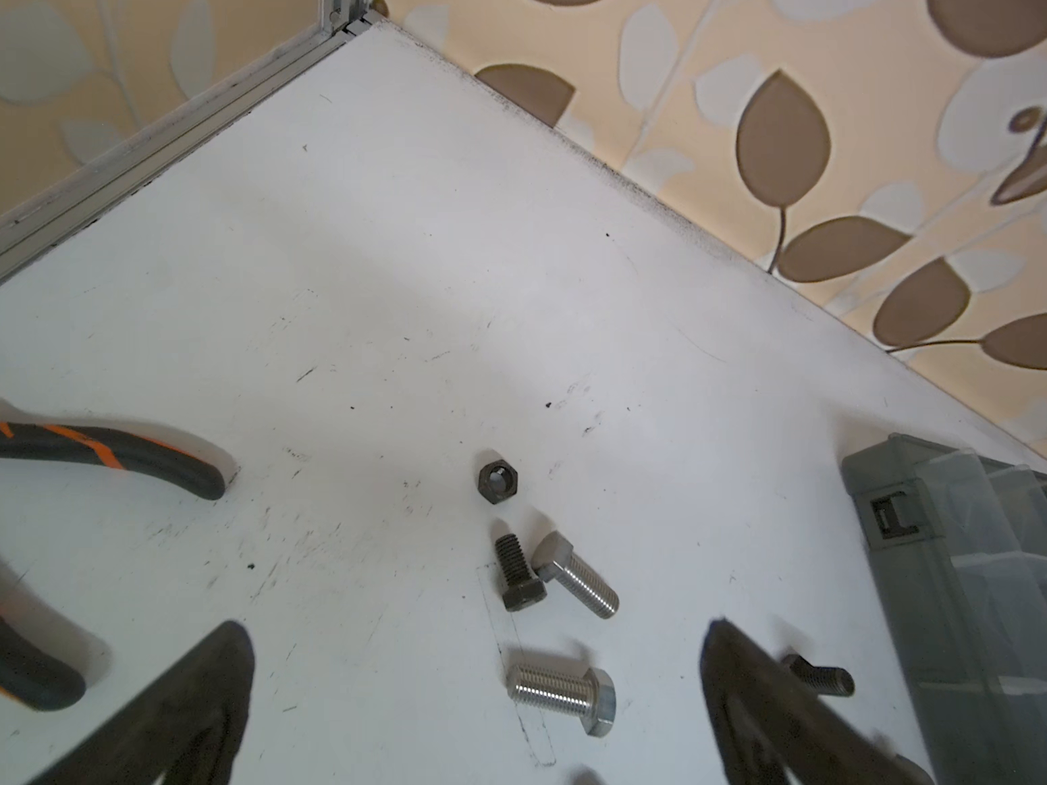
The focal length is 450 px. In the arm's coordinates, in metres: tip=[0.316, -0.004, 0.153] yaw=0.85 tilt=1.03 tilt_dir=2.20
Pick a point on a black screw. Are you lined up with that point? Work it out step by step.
Black screw: pixel (523, 591)
Going straight down, the gripper lands at: (368, 664)
Gap right in the picture ≈ 0.071 m
Gap up in the picture ≈ 0.029 m
Picture right, in the arm's axes = (cos(yaw), sin(yaw)) = (cos(0.85), sin(0.85)) = (0.660, 0.751)
Picture up, in the arm's axes = (-sin(yaw), cos(yaw)) = (-0.751, 0.660)
Move = gap right × picture right + gap up × picture up = 0.071 × (0.660, 0.751) + 0.029 × (-0.751, 0.660) = (0.025, 0.072) m
Target = tip + move = (0.316, -0.004) + (0.025, 0.072) = (0.341, 0.068) m
Length of the move = √(0.025² + 0.072²) = 0.076 m
Lined up (within 0.02 m)? 0.076 ≥ 0.02, so no
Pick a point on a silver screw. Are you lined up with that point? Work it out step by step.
Silver screw: pixel (555, 561)
Going straight down, the gripper lands at: (368, 664)
Gap right in the picture ≈ 0.088 m
Gap up in the picture ≈ 0.043 m
Picture right, in the arm's axes = (cos(yaw), sin(yaw)) = (cos(0.85), sin(0.85)) = (0.660, 0.751)
Picture up, in the arm's axes = (-sin(yaw), cos(yaw)) = (-0.751, 0.660)
Move = gap right × picture right + gap up × picture up = 0.088 × (0.660, 0.751) + 0.043 × (-0.751, 0.660) = (0.026, 0.094) m
Target = tip + move = (0.316, -0.004) + (0.026, 0.094) = (0.342, 0.090) m
Length of the move = √(0.026² + 0.094²) = 0.098 m
Lined up (within 0.02 m)? 0.098 ≥ 0.02, so no
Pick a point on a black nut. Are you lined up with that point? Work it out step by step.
Black nut: pixel (496, 482)
Going straight down, the gripper lands at: (368, 664)
Gap right in the picture ≈ 0.063 m
Gap up in the picture ≈ 0.086 m
Picture right, in the arm's axes = (cos(yaw), sin(yaw)) = (cos(0.85), sin(0.85)) = (0.660, 0.751)
Picture up, in the arm's axes = (-sin(yaw), cos(yaw)) = (-0.751, 0.660)
Move = gap right × picture right + gap up × picture up = 0.063 × (0.660, 0.751) + 0.086 × (-0.751, 0.660) = (-0.023, 0.104) m
Target = tip + move = (0.316, -0.004) + (-0.023, 0.104) = (0.293, 0.100) m
Length of the move = √((-0.023)² + 0.104²) = 0.107 m
Lined up (within 0.02 m)? 0.107 ≥ 0.02, so no
